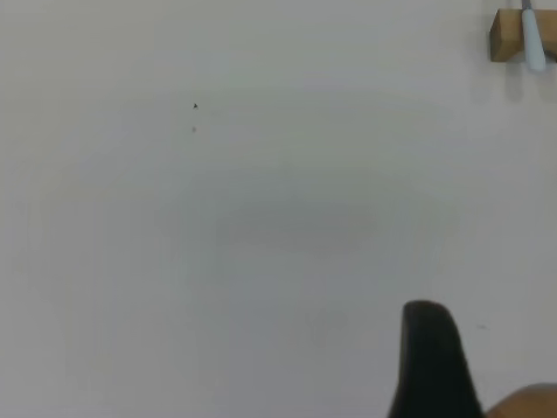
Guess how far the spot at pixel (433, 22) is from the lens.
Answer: 57.6 cm.
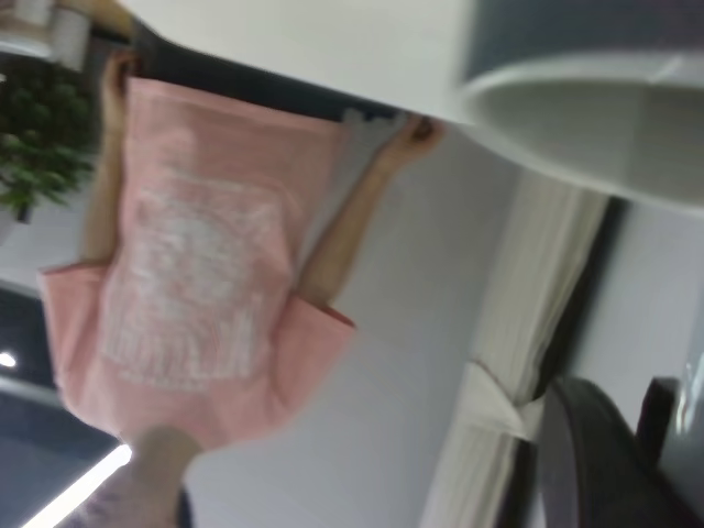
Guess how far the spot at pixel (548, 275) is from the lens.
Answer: 104.6 cm.
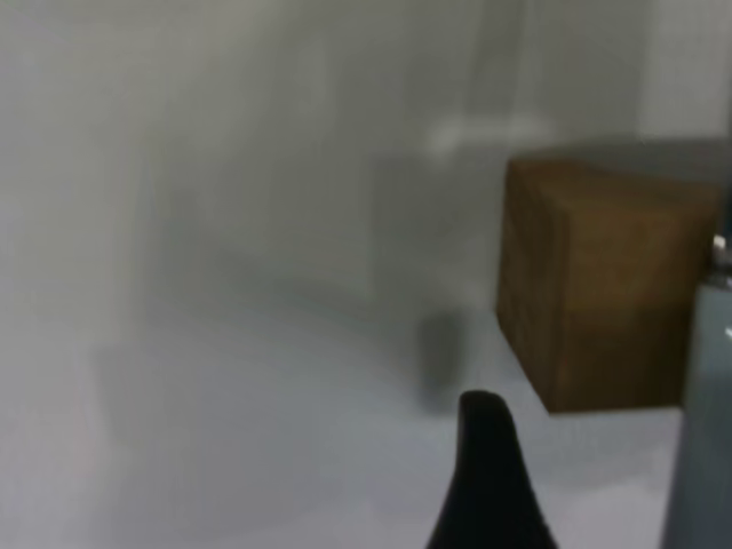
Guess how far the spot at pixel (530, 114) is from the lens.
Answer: 12.4 cm.
